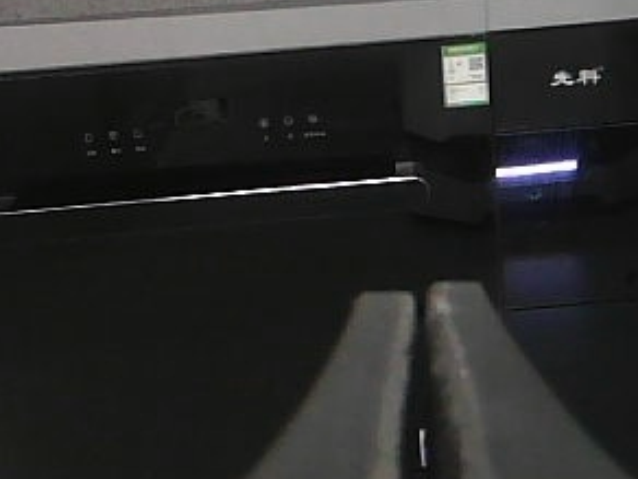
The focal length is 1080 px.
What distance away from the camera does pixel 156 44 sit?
1064 millimetres

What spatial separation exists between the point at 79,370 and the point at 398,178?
15.23 inches

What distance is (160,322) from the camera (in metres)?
1.156

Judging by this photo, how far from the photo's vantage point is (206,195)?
43.79 inches

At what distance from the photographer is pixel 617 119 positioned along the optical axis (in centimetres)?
108.3

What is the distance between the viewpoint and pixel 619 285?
1169mm

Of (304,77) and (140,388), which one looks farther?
(140,388)

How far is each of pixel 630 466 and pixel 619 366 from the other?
134 millimetres

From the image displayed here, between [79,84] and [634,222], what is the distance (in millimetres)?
583

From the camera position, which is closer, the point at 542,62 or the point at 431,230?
the point at 542,62

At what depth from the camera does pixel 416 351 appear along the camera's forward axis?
0.352ft

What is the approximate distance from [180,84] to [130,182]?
0.119 metres

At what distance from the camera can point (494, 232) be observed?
1.145 meters

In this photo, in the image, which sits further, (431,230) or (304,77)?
(431,230)

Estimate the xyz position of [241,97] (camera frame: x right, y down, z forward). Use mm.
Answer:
(-78, -140, 1088)

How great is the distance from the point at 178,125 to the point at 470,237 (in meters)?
0.323

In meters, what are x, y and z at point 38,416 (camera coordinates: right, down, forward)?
(-0.290, 0.180, 1.215)

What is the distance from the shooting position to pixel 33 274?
1.131 m

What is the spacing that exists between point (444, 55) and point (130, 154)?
1.085 ft

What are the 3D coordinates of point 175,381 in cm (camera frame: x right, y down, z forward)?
(-14.7, 14.5, 118.9)

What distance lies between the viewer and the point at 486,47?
1.054 meters
